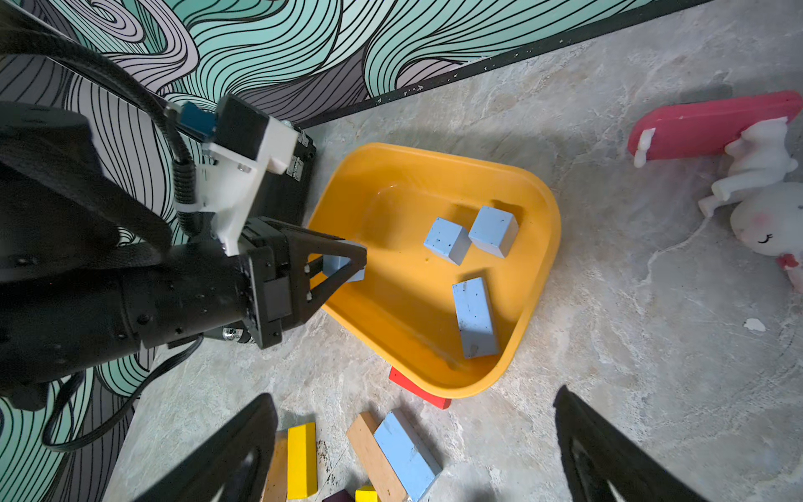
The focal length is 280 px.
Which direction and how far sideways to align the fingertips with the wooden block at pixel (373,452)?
Left: 33 mm
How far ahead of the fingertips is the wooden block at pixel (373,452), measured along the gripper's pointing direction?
88 mm
